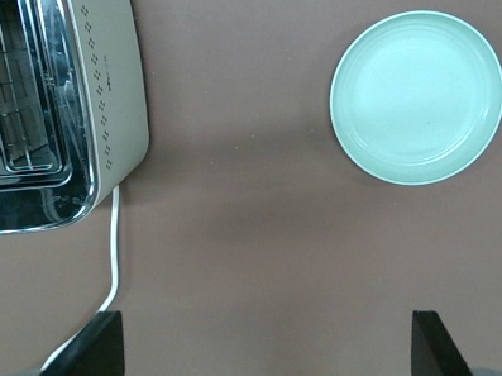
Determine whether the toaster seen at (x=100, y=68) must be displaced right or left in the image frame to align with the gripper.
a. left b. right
b.
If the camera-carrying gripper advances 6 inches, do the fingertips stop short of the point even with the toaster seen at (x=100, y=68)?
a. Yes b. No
a.
